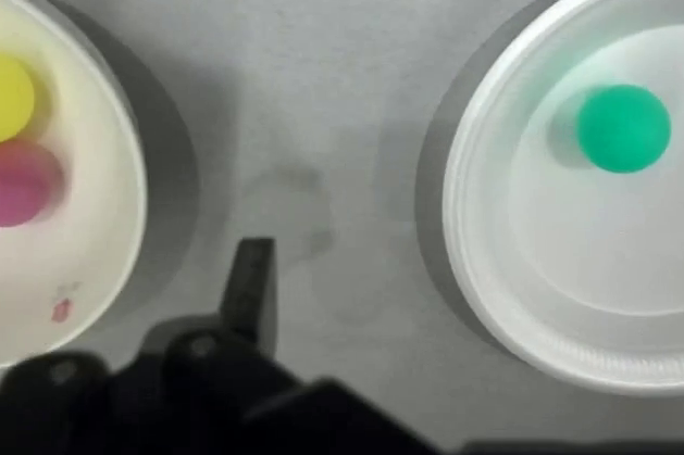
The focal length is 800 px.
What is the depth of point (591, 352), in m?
0.413
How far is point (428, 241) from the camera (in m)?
0.400
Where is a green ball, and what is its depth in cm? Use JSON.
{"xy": [622, 128], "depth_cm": 34.6}
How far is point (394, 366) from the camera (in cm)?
43.7
